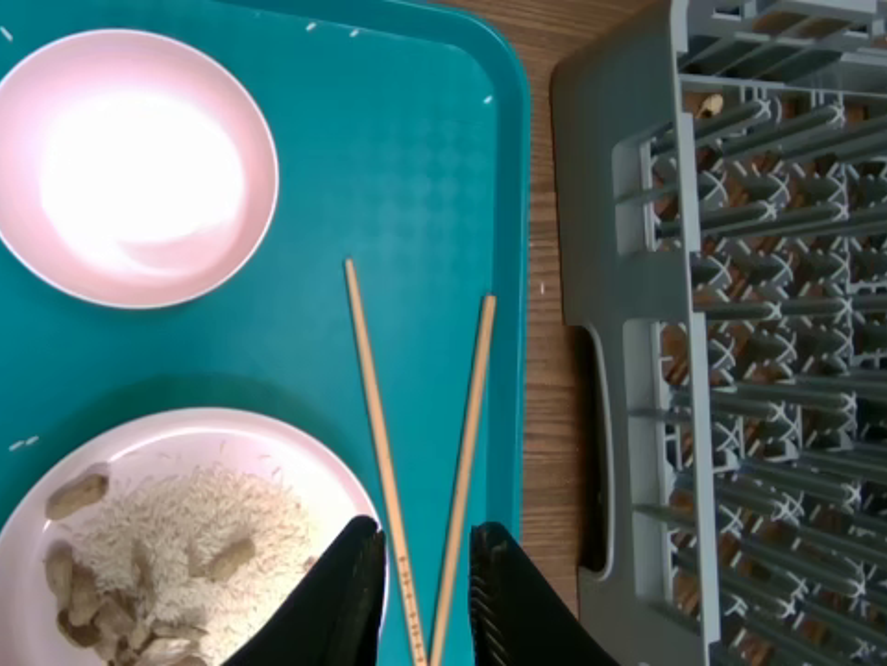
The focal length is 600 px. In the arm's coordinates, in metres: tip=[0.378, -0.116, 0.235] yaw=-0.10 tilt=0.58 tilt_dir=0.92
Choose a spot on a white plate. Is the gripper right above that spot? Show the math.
White plate: at (174, 443)
Spot straight below the gripper: (281, 407)
Offset right in the image: about -0.053 m
Offset up in the image: about -0.017 m
Image right, in the arm's axes = (cos(yaw), sin(yaw)) = (cos(-0.10), sin(-0.10)) = (0.995, -0.100)
Image up, in the arm's axes = (-sin(yaw), cos(yaw)) = (0.100, 0.995)
Move = offset right * image right + offset up * image up = -0.053 * (0.995, -0.100) + (-0.017) * (0.100, 0.995) = (-0.054, -0.012) m
New position = tip + move = (0.378, -0.116) + (-0.054, -0.012) = (0.324, -0.128) m
Distance to move = sqrt((-0.054)^2 + (-0.012)^2) = 0.055 m
Lined up (within 0.02 m)? 0.055 >= 0.02, so no
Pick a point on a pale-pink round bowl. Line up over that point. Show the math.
Pale-pink round bowl: at (128, 163)
Spot straight below the gripper: (281, 407)
Offset right in the image: about -0.076 m
Offset up in the image: about 0.119 m
Image right, in the arm's axes = (cos(yaw), sin(yaw)) = (cos(-0.10), sin(-0.10)) = (0.995, -0.100)
Image up, in the arm's axes = (-sin(yaw), cos(yaw)) = (0.100, 0.995)
Move = offset right * image right + offset up * image up = -0.076 * (0.995, -0.100) + 0.119 * (0.100, 0.995) = (-0.064, 0.126) m
New position = tip + move = (0.378, -0.116) + (-0.064, 0.126) = (0.314, 0.010) m
Distance to move = sqrt((-0.064)^2 + 0.126^2) = 0.141 m
Lined up before the move (within 0.02 m)? 0.141 >= 0.02, so no
